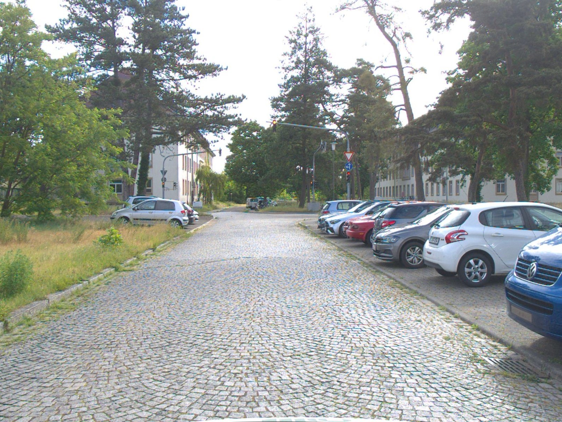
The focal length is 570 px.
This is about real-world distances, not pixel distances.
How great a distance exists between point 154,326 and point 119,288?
352 centimetres

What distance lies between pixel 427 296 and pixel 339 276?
7.83 feet

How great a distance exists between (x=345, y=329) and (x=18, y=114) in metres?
21.4

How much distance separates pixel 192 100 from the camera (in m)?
51.5

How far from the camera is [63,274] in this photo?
10.6 m

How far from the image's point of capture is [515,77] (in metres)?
27.4

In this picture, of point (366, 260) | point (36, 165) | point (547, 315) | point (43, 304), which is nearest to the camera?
point (547, 315)

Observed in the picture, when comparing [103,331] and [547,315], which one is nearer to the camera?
[547,315]

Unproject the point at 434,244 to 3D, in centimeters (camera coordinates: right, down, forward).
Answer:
(305, 63, 1132)

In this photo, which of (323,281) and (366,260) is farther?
(366,260)

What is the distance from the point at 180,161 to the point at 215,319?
72.6 metres

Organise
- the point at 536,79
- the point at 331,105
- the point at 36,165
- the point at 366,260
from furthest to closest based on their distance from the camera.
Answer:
the point at 331,105
the point at 536,79
the point at 36,165
the point at 366,260

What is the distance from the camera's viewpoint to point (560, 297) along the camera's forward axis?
540cm

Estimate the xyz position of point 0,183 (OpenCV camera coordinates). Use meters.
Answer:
(-12.41, -1.16, 25.01)

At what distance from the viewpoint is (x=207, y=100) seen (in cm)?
4883

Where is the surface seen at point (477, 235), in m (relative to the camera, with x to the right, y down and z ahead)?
(3.63, 0.43, 10.51)

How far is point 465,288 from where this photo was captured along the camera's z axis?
34.0 ft

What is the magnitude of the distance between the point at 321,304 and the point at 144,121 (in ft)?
129

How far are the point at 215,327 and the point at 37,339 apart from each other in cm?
207

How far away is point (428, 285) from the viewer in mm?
10722

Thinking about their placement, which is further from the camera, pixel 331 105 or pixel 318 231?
pixel 331 105

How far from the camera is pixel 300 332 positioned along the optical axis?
21.5 feet

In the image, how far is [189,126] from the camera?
44344mm
